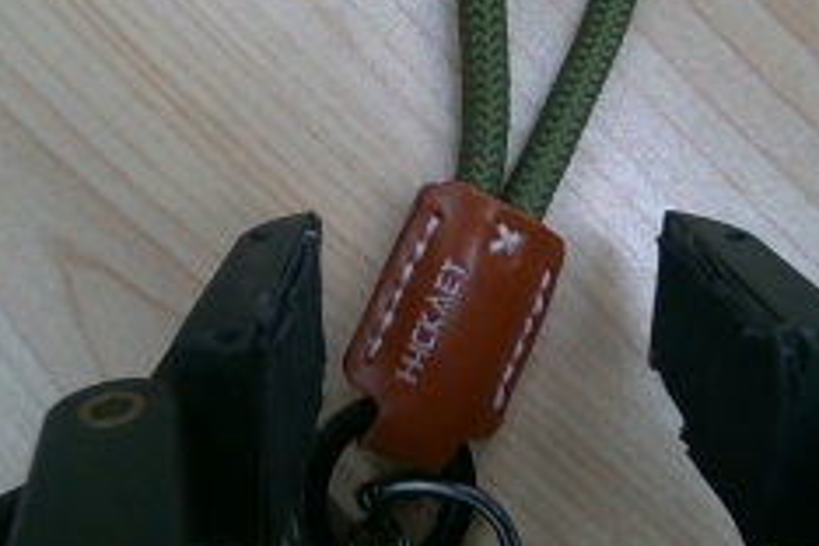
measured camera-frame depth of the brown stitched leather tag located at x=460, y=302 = 4 in
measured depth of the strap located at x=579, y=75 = 5 in
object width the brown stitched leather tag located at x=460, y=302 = 1 in
